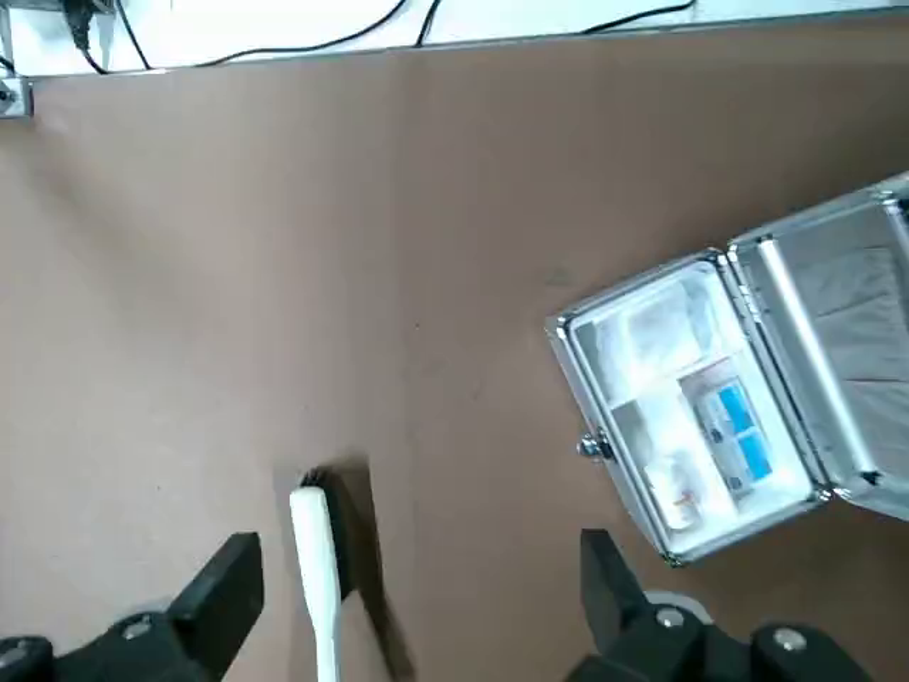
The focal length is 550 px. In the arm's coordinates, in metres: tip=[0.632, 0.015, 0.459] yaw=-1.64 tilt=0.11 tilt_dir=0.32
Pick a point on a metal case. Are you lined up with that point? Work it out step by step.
Metal case: pixel (696, 404)
Spot straight below the gripper: (467, 385)
Offset right in the image ≈ 0.215 m
Offset up in the image ≈ -0.010 m
Image right, in the arm's axes = (cos(yaw), sin(yaw)) = (cos(-1.64), sin(-1.64)) = (-0.069, -0.998)
Image up, in the arm's axes = (-sin(yaw), cos(yaw)) = (0.998, -0.069)
Move = offset right × image right + offset up × image up = 0.215 × (-0.069, -0.998) + (-0.010) × (0.998, -0.069) = (-0.025, -0.214) m
New position = tip + move = (0.632, 0.015) + (-0.025, -0.214) = (0.607, -0.199) m
Distance to move = √((-0.025)² + (-0.214)²) = 0.215 m
Lined up (within 0.02 m)? 0.215 ≥ 0.02, so no
